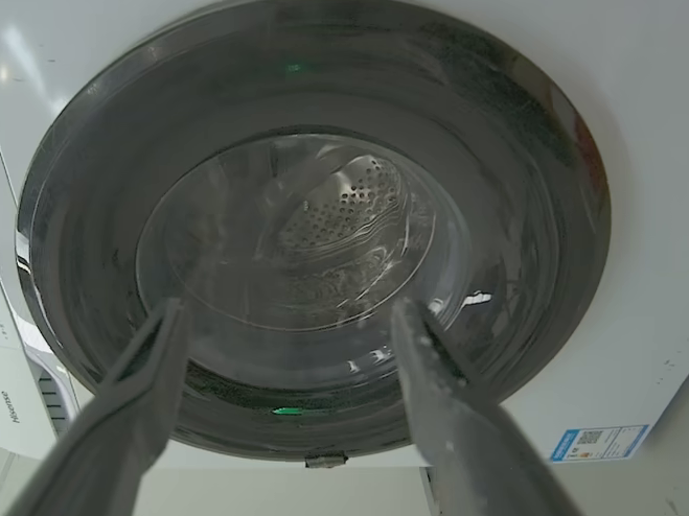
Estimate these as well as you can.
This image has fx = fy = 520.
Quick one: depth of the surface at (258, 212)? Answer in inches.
19.1

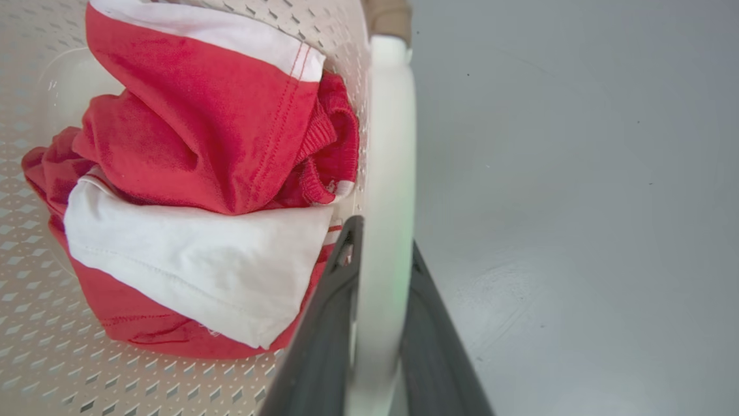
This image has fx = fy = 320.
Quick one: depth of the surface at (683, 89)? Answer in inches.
11.2

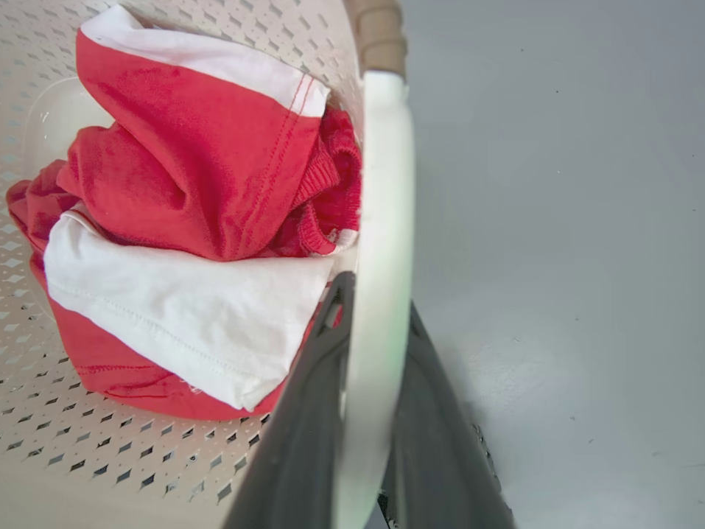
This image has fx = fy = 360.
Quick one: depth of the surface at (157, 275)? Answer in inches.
7.5

